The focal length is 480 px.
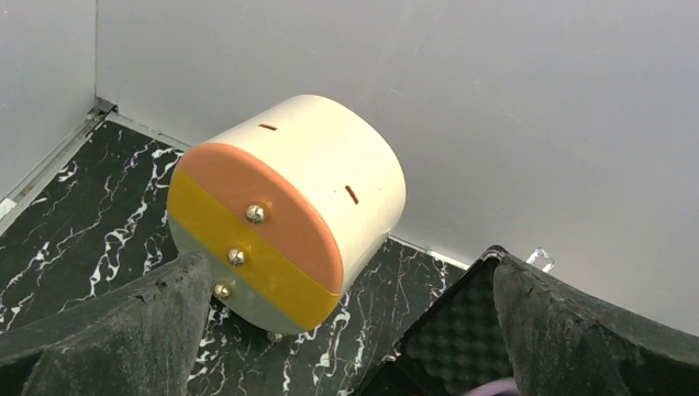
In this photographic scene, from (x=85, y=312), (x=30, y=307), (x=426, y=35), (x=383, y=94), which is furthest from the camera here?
(x=383, y=94)

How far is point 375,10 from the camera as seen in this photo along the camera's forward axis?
60.1cm

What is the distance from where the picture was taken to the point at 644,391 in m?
0.070

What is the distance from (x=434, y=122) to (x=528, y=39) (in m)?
0.167

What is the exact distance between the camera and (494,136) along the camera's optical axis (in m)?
0.691

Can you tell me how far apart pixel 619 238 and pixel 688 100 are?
0.842 ft

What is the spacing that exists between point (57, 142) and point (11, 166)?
9.2 centimetres

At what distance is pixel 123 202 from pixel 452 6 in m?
0.503

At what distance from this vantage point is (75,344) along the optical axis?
0.258ft

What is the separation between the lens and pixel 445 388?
2.030 ft

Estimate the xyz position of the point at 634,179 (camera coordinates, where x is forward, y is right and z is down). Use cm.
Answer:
(69.8, 42.7, -2.7)

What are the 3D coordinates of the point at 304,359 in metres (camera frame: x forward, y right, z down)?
(0.613, -0.058, 0.209)

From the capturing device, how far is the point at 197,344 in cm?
13.9

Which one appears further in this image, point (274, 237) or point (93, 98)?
point (93, 98)

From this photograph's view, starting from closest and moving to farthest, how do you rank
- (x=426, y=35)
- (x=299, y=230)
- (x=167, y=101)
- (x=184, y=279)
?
(x=184, y=279) < (x=299, y=230) < (x=426, y=35) < (x=167, y=101)

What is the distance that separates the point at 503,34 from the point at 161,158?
0.519m

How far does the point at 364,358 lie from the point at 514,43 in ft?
1.504

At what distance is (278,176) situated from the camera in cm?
45.2

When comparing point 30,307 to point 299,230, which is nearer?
point 299,230

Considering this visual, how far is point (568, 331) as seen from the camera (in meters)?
0.095

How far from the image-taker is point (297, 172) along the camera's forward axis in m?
0.463

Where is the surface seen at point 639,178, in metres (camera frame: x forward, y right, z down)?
(0.695, 0.432, -0.029)
